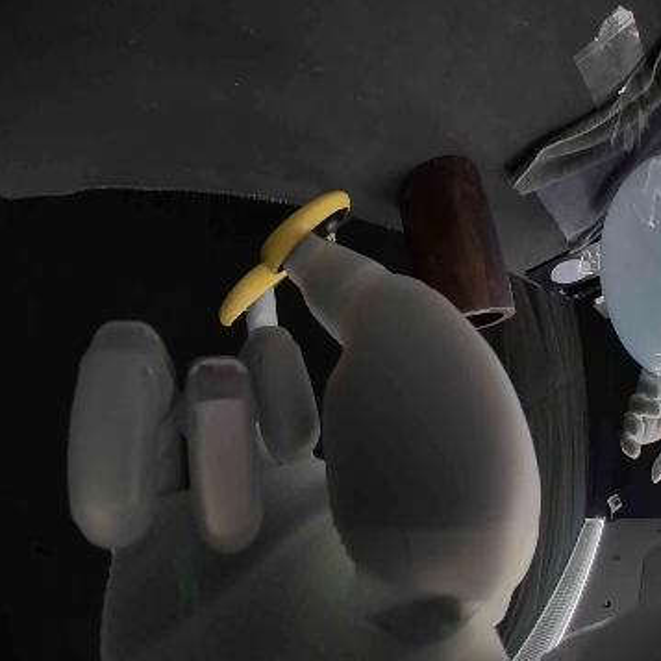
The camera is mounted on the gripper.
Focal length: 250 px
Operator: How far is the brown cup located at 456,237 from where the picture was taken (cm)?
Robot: Estimated at 16.8 cm.
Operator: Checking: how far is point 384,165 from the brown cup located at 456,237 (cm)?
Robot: Just about 7.6 cm.
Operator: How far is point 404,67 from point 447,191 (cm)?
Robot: It's about 8.5 cm.
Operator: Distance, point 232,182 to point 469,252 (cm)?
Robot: Straight line: 19.2 cm.
